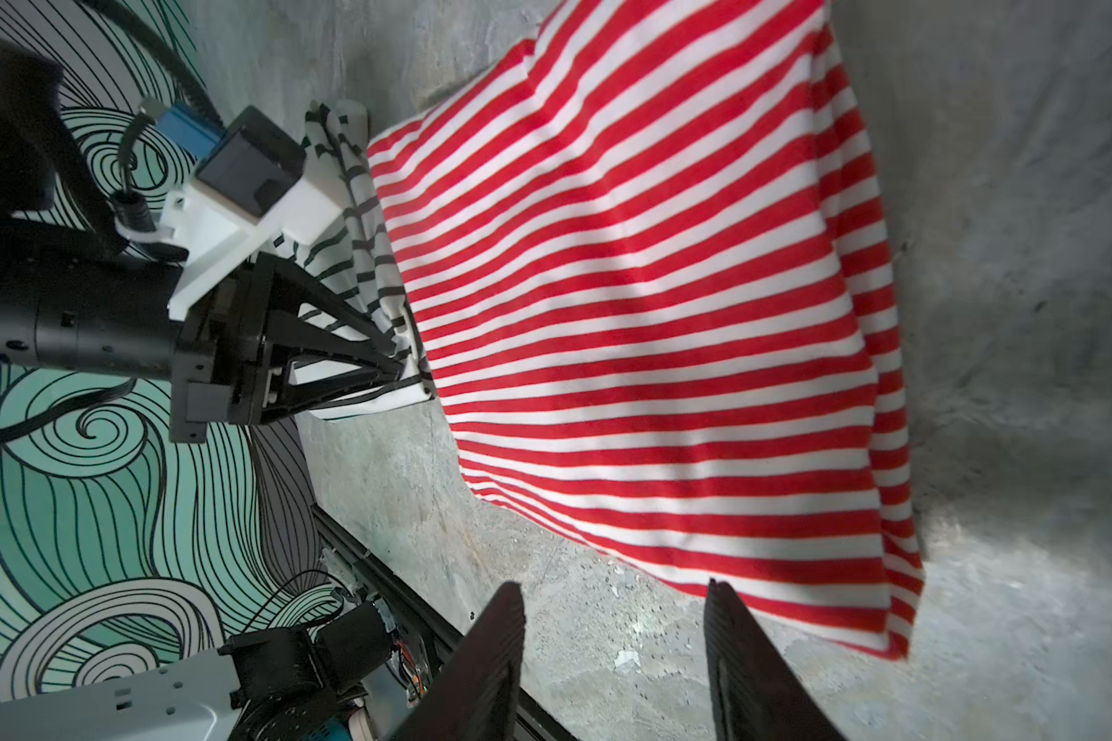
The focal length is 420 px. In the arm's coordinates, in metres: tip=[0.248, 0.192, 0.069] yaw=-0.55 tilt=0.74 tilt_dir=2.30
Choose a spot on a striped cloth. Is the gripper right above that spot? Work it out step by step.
Striped cloth: pixel (634, 215)
Spot straight below the gripper: (688, 526)
Error right in the picture ≈ -0.030 m
Error up in the picture ≈ 0.083 m
Picture right, in the arm's axes = (cos(yaw), sin(yaw)) = (cos(-0.55), sin(-0.55)) = (0.853, -0.523)
Picture up, in the arm's axes = (-sin(yaw), cos(yaw)) = (0.523, 0.853)
Move = error right * picture right + error up * picture up = -0.030 * (0.853, -0.523) + 0.083 * (0.523, 0.853) = (0.018, 0.086) m
Target = tip + move = (0.248, 0.192) + (0.018, 0.086) = (0.266, 0.278) m
Length of the move = sqrt(0.018^2 + 0.086^2) = 0.088 m
Lined up (within 0.02 m)? 0.088 >= 0.02, so no
